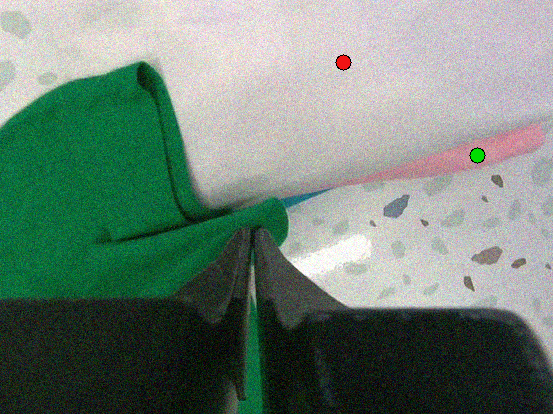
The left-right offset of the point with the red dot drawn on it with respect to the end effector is 4.0cm to the right.
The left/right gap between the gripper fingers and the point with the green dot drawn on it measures 12.3cm to the right.
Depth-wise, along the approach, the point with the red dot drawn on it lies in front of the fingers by 6.7cm.
